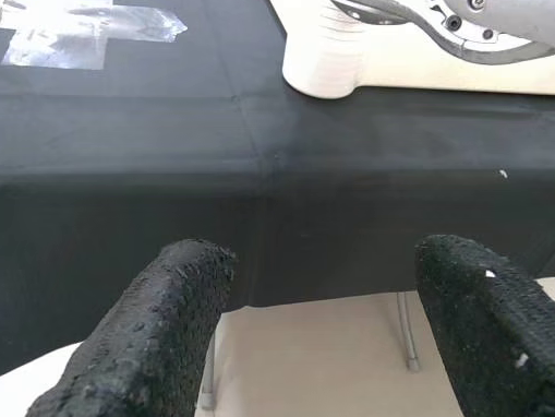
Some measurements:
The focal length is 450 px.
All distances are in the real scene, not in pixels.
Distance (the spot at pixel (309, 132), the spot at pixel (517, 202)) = 15.2cm
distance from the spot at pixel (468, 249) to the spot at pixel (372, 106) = 23.2cm
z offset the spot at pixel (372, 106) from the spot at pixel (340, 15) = 4.8cm
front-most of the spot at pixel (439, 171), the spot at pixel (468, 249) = the spot at pixel (468, 249)
